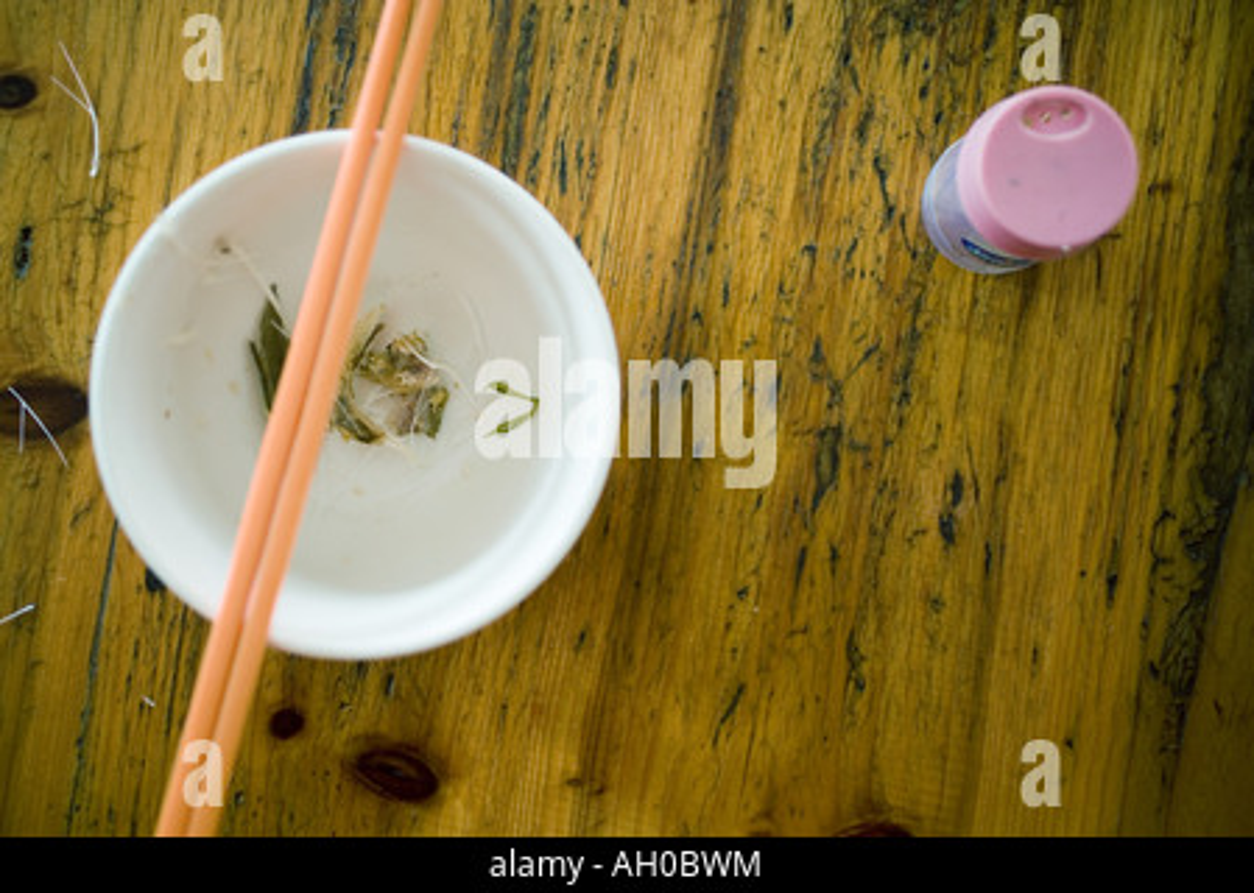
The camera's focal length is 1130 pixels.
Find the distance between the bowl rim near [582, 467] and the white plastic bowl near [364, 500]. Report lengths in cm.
about 7.6 cm
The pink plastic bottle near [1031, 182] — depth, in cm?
about 32.0 cm
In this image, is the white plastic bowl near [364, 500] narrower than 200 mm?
yes
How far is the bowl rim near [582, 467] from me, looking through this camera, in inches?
about 11.7 in
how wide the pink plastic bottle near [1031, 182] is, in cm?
about 4.7 cm
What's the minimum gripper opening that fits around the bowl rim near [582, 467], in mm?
about 138 mm
